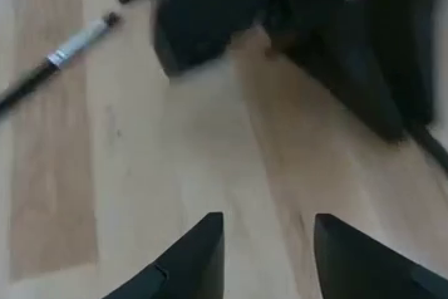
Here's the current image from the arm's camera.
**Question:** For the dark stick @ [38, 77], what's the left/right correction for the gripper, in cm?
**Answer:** 12.4 cm left

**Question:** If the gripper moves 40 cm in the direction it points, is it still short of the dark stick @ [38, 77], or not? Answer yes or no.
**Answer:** No

